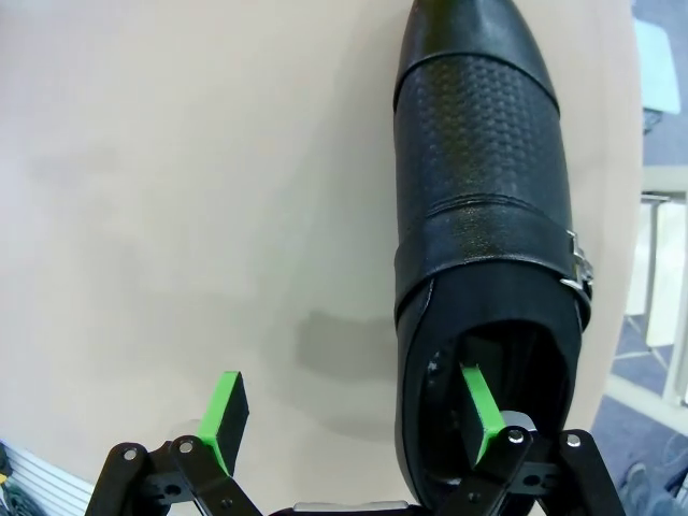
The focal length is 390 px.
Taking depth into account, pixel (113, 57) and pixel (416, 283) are twenty-five centimetres apart.
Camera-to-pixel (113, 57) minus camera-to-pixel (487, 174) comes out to eight centimetres.
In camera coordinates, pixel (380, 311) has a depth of twenty-one centimetres.
